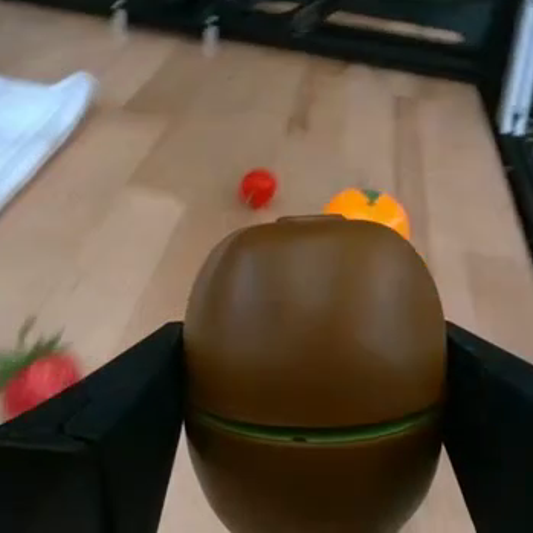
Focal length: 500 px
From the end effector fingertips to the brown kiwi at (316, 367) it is 1.3 inches.
